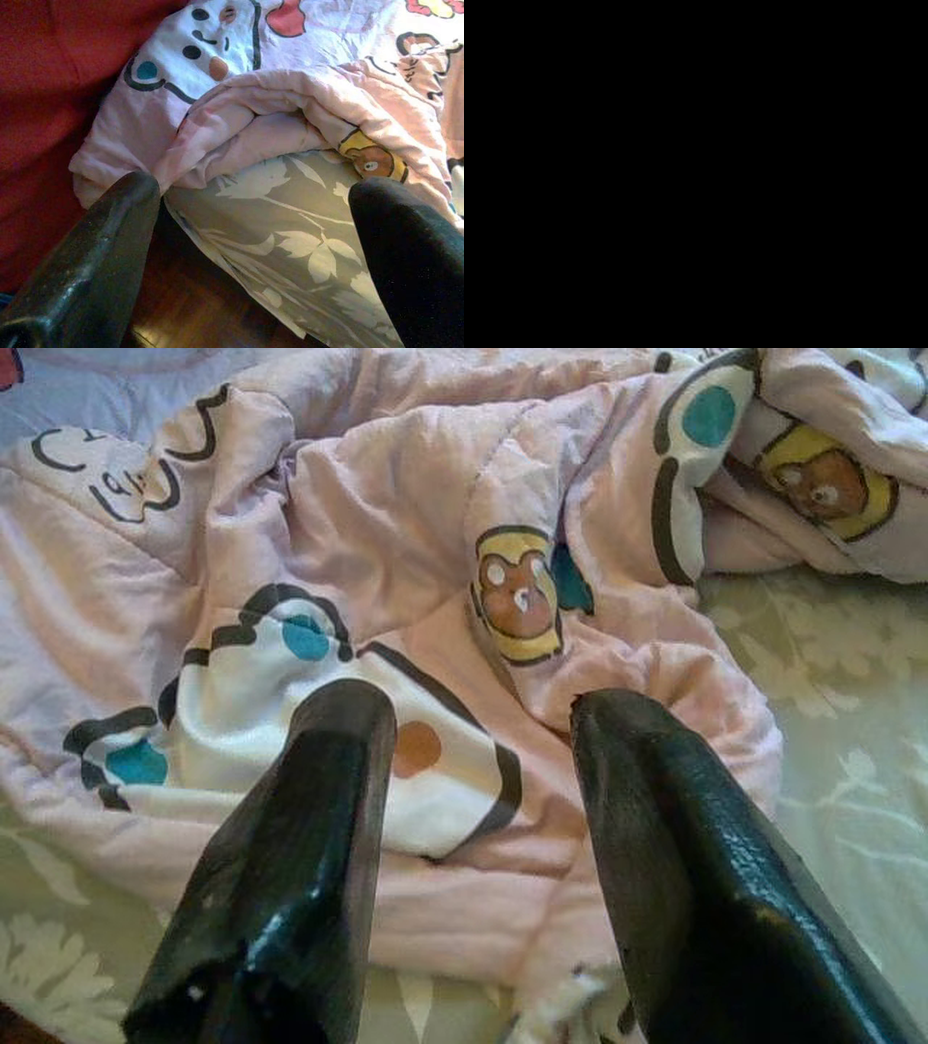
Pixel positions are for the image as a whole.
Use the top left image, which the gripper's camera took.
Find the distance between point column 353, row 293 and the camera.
314 mm
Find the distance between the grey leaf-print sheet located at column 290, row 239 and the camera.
325 mm
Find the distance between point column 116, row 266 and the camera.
66 mm
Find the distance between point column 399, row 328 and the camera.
73 mm
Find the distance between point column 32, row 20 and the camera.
212 mm
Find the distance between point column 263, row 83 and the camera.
281 mm
